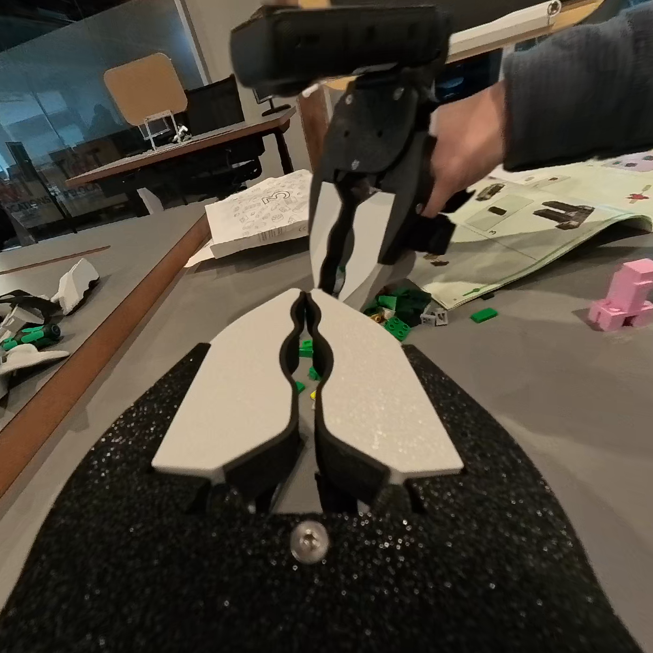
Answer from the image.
Depth estimate for point (x=86, y=376), please. Report lengths in centimeters. A rough figure will do. Reply in plain English. -> It's about 27cm away.
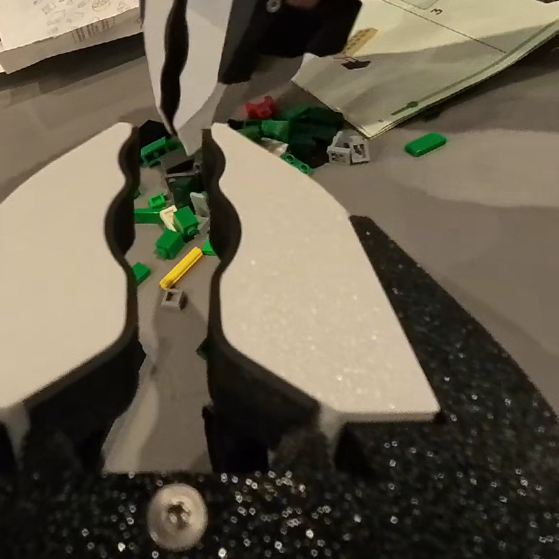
Depth estimate for point (x=219, y=471), please. Report lengths in centimeters. A rough figure will do. Reply in plain English. -> It's about 17cm away.
